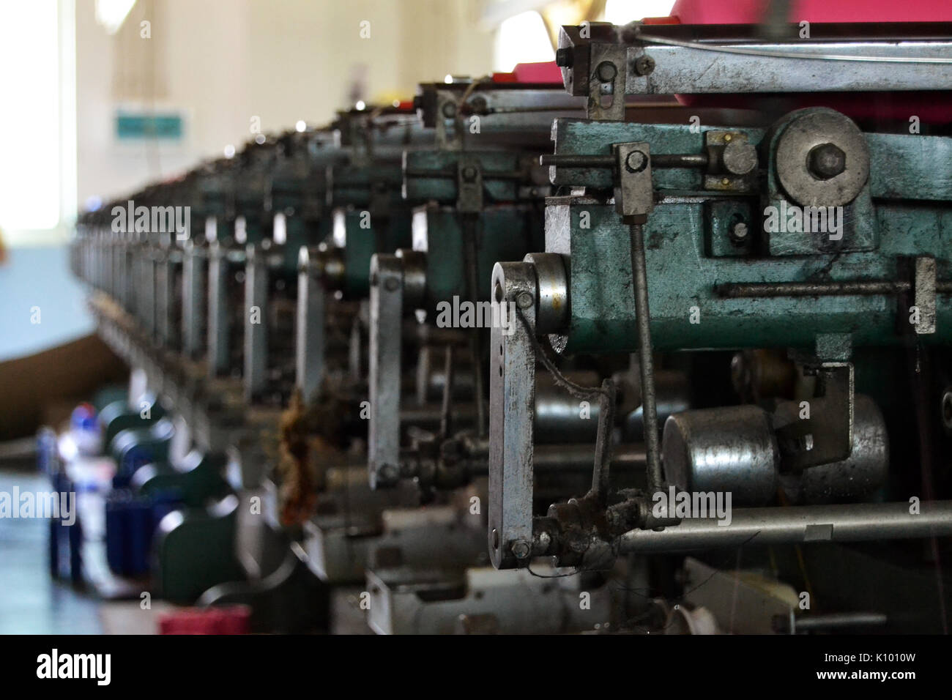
1. Has the cylindrical metal roller at 723,452 got more than 2.4 meters of space between it and the camera? Reply YES or NO.
NO.
2. How far would I have to move to get from the machine metal bracket at 512,417 to the cylindrical metal roller at 723,452 in a straight line?
Estimated: 0.16 meters.
3. If I'm looking through this camera, how far away is point 784,301?
About 1.27 meters.
4. What's the range from the camera to the machine metal bracket at 512,417?
1.26 meters from the camera.
5. Between point 784,301 and point 673,445, what's the distance?
Approximately 0.14 meters.
6. Can you tell how far point 673,445 is from the camera?
The depth is 1.32 meters.
7. Along the viewing direction, how far away is point 734,475?
I'd estimate 1.31 meters.
8. Compute the depth of point 793,48 in camera coordinates.
Estimated at 1.26 meters.
